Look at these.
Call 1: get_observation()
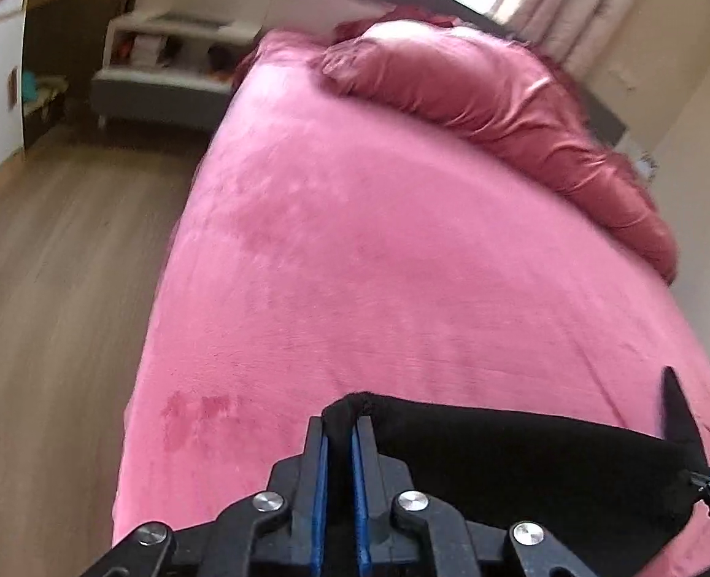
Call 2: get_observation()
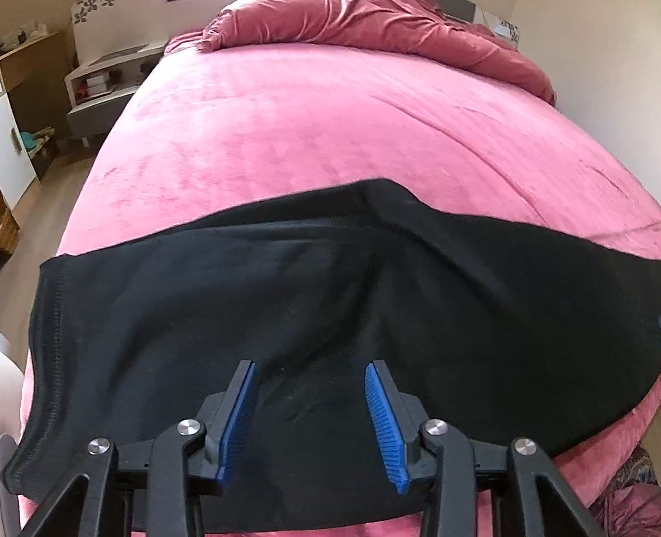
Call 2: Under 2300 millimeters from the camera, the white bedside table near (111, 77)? Yes.
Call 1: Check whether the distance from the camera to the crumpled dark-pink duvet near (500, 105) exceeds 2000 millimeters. No.
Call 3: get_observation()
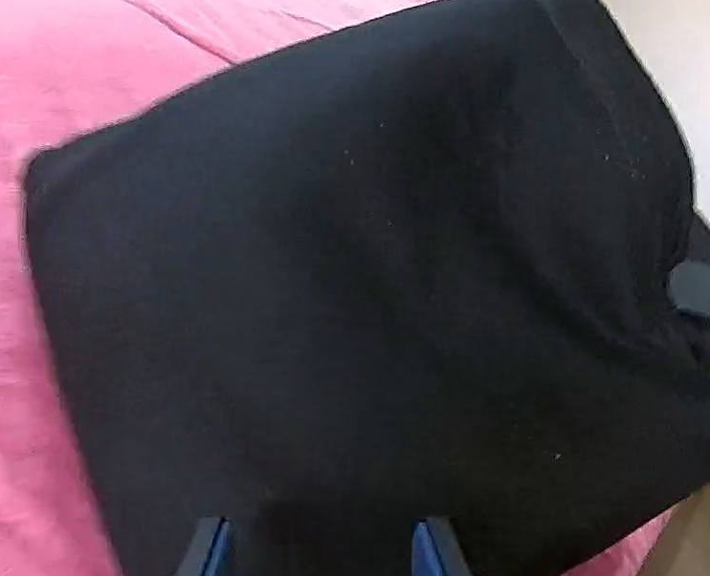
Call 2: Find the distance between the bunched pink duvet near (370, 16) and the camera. 837 millimeters.
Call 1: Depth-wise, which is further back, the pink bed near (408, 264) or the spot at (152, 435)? The pink bed near (408, 264).
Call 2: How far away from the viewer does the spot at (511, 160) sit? 436 millimeters.
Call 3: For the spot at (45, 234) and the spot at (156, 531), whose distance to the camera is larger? The spot at (45, 234).
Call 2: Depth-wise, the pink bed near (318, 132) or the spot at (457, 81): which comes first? The pink bed near (318, 132).
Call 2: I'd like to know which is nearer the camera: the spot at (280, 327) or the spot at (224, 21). The spot at (280, 327).
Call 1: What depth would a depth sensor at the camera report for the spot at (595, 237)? 907 millimeters.
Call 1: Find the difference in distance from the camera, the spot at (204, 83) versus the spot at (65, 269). 340 millimeters.
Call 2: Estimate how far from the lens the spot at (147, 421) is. 138 millimeters.
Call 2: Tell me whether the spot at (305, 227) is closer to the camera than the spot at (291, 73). Yes.
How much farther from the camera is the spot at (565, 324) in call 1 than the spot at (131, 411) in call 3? 306 millimeters.
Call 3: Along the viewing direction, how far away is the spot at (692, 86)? 1721 millimeters.
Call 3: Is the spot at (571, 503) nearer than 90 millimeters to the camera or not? No.
